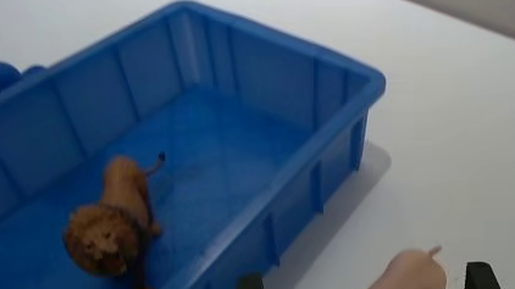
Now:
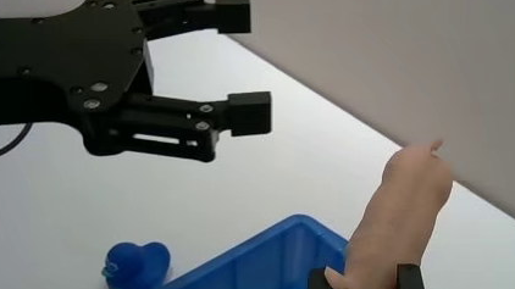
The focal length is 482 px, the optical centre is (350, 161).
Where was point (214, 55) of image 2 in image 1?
out of view
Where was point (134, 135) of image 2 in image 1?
moved
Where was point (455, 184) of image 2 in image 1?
out of view
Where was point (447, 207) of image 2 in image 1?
[348, 3]
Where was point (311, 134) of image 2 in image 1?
out of view
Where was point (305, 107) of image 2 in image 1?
out of view
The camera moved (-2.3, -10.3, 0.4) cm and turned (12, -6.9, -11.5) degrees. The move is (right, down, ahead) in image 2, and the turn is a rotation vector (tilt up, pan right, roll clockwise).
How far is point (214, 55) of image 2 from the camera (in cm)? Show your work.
In image 1: out of view, so can't triangulate
Depth by eye ≈ 76.8 cm
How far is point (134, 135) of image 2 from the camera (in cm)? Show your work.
In image 1: it moved, so can't triangulate
Depth by eye ≈ 19.3 cm
